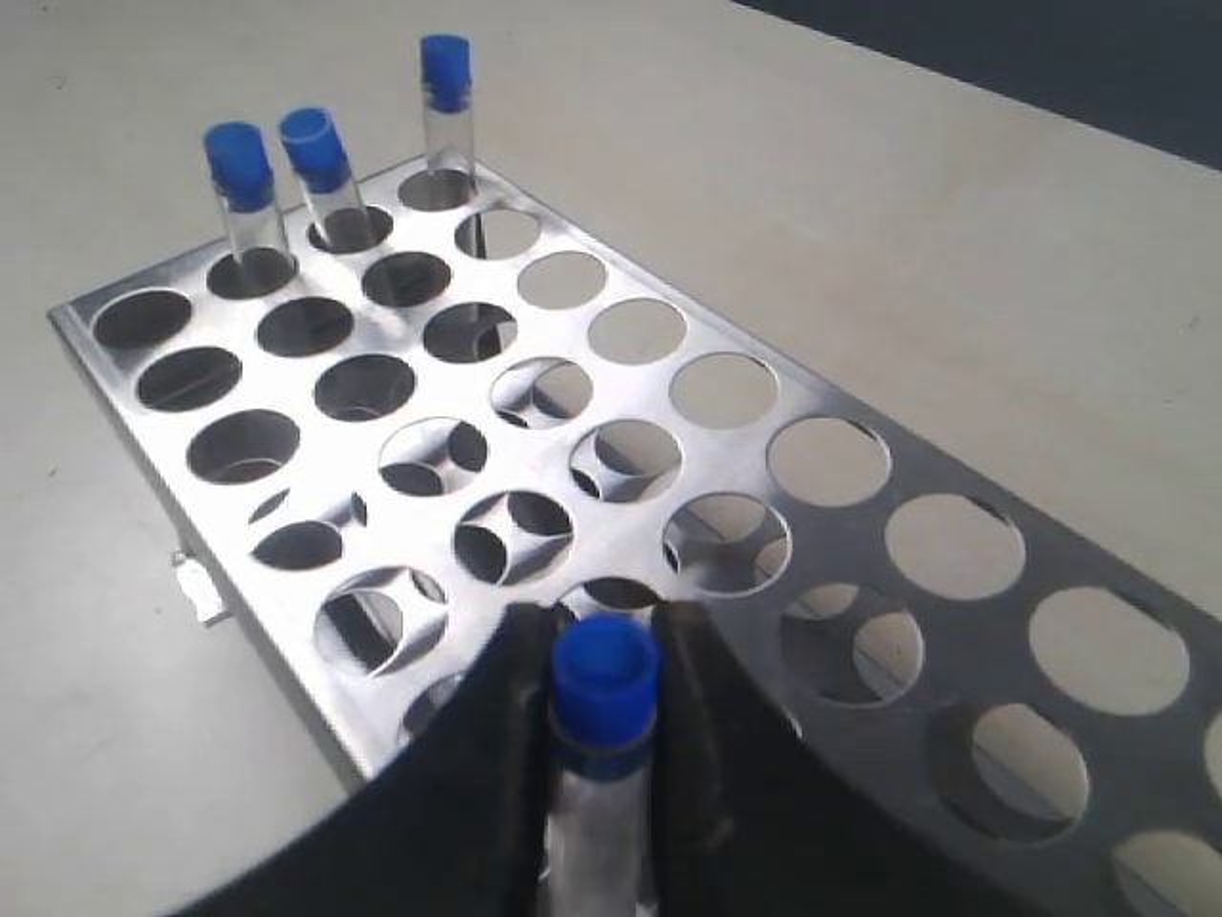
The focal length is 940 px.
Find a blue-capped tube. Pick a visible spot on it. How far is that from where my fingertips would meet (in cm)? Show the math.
Where the fingertips would meet: at (605, 668), depth ~ 12.0 cm
Blue-capped tube: at (312, 142), depth ~ 19.8 cm
Forward = object depth - fingertip depth = 19.8 - 12.0 = 7.8 cm
Right of the fingertips ~ -6.2 cm
Down from the fingertips ~ -9.0 cm
Straight-line distance = sqrt(forward**2 + right**2 + down**2) = sqrt(7.8**2 + (-6.2)**2 + (-9.0)**2) = 13.4 cm
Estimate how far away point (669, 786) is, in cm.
9.7
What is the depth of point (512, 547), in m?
0.163
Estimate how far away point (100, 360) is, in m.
0.203
